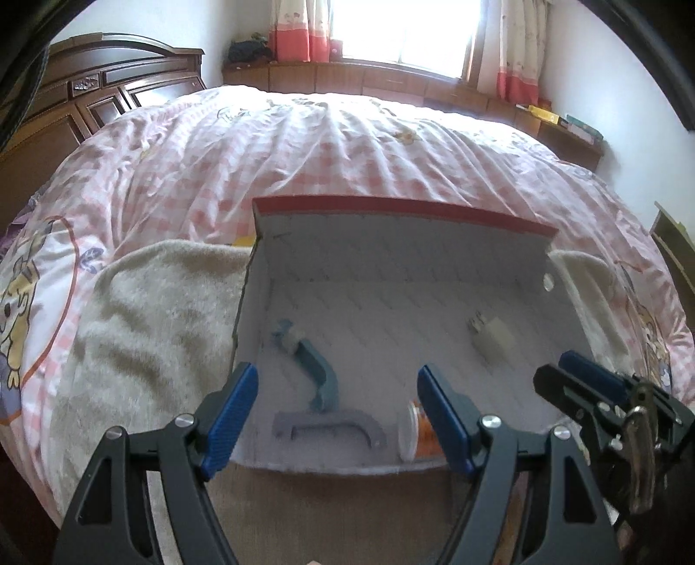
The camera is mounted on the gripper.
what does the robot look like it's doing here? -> It seems to be picking small items out of, or placing them into, an open box on a bed.
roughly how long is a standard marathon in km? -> About 42.2 km
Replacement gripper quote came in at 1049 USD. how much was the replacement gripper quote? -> 1049 USD
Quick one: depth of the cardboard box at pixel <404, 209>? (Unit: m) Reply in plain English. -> It's about 0.184m away.
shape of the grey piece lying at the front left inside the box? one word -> Curved
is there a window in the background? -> Yes, there's a bright window behind the bed.
